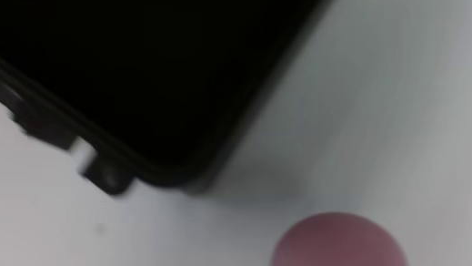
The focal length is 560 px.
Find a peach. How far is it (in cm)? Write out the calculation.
Location: (337, 253)
Edge pixels: (276, 246), (399, 246)
Apparent size = 399 - 276 = 123 px
True size: about 6.1 cm
Distance from the camera = focal length * true size / apparent size = 560 * 6.1 / 123 = 27.8 cm
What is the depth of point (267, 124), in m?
0.302
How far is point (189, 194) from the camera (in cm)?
29.6
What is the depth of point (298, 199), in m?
0.292
